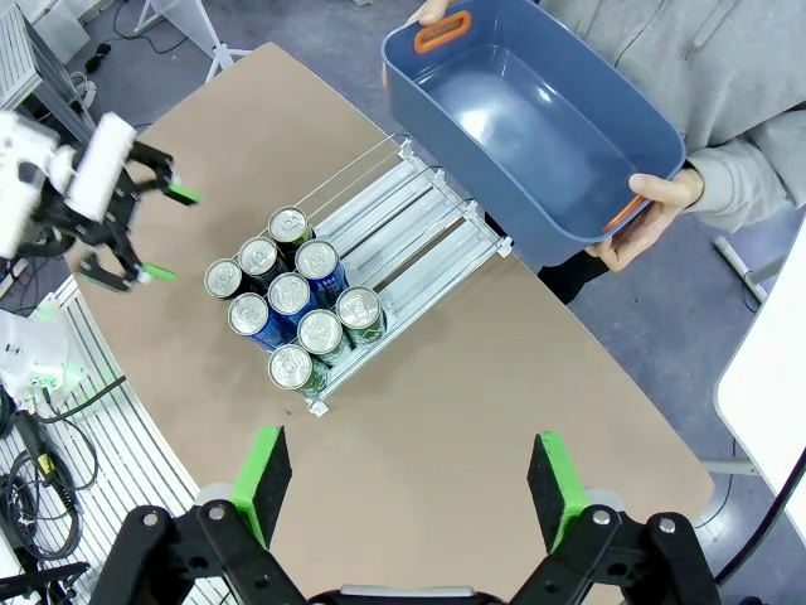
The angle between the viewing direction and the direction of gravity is 15 degrees.
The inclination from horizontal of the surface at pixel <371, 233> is 1 degree.
